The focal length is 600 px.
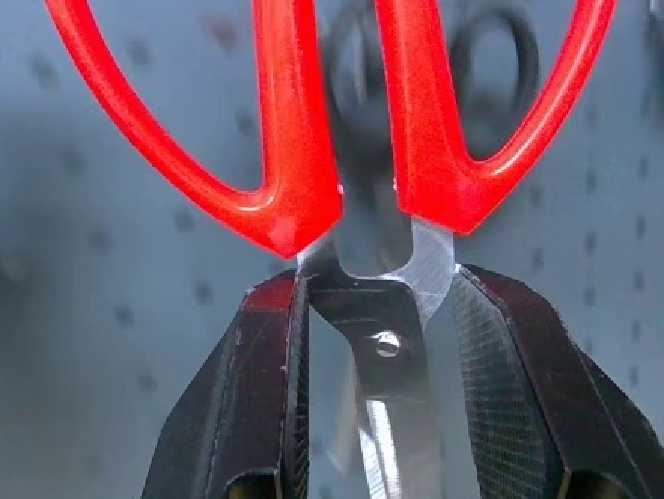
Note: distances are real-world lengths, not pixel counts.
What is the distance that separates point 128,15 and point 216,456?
0.14 m

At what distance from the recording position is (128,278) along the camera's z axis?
0.19 meters

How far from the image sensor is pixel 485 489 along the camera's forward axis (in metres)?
0.09

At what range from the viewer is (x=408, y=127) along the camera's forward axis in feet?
0.29

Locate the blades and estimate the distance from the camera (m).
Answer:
(390, 477), 0.112 m

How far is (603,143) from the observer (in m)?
0.23

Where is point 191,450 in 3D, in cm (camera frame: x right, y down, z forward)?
(-1.5, 2.2, 6.5)

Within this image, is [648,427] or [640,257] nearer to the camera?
[648,427]

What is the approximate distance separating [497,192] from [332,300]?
3.3 cm

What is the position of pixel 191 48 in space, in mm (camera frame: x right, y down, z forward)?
(-40, -57, 168)

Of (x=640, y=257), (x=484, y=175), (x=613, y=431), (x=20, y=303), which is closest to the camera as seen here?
(x=613, y=431)

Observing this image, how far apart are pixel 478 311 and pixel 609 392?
26 mm

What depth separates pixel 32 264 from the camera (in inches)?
6.96

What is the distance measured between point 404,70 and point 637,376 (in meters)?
0.25

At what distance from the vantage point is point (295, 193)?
0.308 ft

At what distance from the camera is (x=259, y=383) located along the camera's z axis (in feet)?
0.23

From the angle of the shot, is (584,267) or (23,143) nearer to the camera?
(23,143)

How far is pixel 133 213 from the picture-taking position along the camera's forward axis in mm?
180
